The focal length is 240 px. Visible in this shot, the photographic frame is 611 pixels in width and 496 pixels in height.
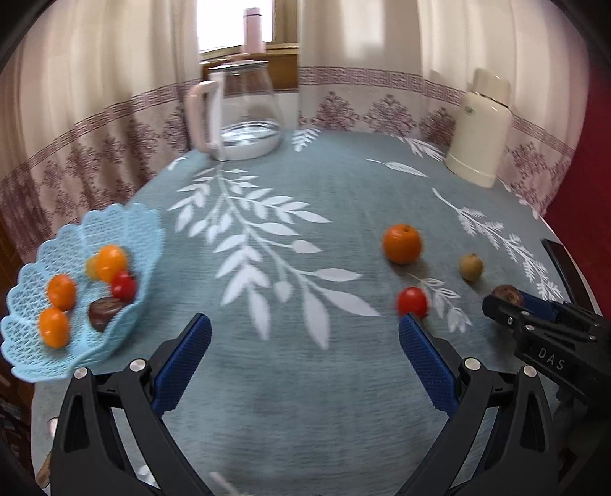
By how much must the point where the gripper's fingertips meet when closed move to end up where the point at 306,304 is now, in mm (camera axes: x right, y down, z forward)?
(3, 9, 54)

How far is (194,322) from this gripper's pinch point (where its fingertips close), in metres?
0.060

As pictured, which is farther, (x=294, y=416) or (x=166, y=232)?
(x=166, y=232)

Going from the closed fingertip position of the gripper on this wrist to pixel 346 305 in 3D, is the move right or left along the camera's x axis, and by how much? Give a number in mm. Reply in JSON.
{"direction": "right", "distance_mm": 35}

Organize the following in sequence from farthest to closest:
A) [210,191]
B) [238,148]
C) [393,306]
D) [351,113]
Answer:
1. [351,113]
2. [238,148]
3. [210,191]
4. [393,306]

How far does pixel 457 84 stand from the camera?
1.406 feet

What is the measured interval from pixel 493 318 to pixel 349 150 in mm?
385

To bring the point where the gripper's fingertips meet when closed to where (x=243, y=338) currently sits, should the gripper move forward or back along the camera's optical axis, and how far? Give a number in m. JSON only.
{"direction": "forward", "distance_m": 0.030}

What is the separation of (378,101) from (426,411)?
2.143ft

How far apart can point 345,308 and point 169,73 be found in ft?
2.212

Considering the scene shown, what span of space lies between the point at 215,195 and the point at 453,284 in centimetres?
30.9

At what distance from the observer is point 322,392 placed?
0.132m

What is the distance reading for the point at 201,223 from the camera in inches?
10.24

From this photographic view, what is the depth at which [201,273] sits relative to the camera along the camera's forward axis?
20.7 centimetres

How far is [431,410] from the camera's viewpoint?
113 mm

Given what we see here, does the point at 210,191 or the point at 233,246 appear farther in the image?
the point at 210,191

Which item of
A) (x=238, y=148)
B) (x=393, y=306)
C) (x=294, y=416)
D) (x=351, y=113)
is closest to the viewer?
(x=294, y=416)

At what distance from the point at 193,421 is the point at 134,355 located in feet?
0.242

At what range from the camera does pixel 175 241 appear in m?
0.237

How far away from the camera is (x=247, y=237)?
0.799 feet

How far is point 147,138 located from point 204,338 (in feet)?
2.244

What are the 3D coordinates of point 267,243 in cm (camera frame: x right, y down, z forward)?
(-3.6, -0.6, 23.7)

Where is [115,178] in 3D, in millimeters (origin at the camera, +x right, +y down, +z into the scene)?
(-628, -240, 573)

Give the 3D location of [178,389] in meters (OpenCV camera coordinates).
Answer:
(-0.048, 0.054, 0.070)

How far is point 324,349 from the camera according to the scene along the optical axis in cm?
15.6

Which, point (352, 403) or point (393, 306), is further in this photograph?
point (393, 306)

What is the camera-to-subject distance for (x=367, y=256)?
225mm
